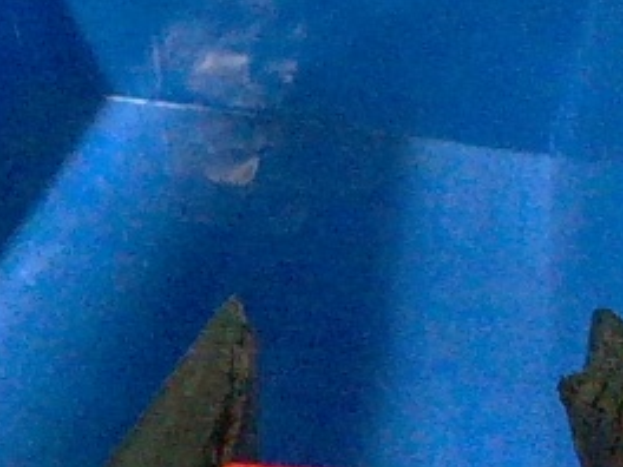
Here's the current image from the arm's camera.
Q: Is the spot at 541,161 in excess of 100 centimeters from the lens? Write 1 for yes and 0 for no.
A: 0
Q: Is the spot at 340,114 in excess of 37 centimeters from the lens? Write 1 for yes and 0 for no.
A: 1
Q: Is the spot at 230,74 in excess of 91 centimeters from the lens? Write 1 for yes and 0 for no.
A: 0
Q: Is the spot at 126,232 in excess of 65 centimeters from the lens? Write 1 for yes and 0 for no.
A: 0
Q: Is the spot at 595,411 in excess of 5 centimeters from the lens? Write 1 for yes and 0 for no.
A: 1
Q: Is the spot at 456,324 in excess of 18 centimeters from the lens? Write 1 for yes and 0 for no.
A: 1
